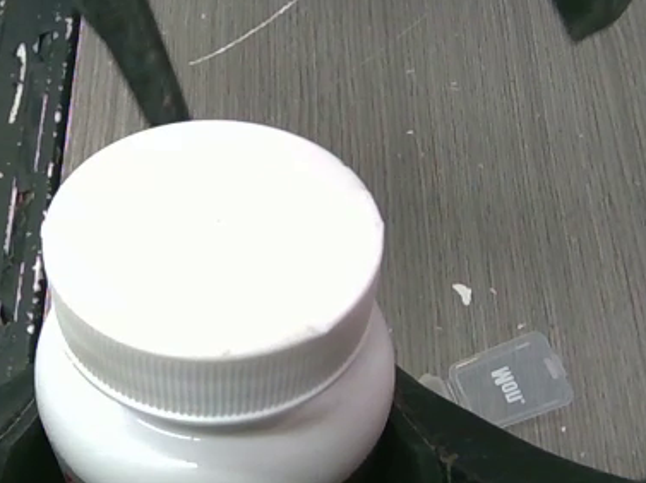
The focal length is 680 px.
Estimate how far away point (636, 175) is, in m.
0.303
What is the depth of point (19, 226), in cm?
33.1
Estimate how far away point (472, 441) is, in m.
0.085
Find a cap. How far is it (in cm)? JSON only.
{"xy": [211, 247], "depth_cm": 7.6}
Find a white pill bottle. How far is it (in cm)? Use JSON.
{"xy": [215, 367], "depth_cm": 6.9}
